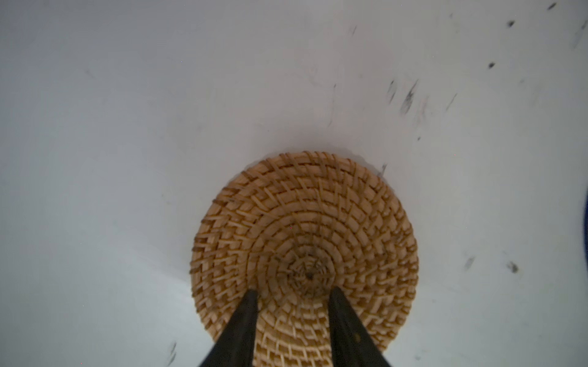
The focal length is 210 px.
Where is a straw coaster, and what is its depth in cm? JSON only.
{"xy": [307, 227], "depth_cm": 9.2}
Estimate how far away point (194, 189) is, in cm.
9.4
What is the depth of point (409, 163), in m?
0.096
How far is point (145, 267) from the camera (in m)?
0.095
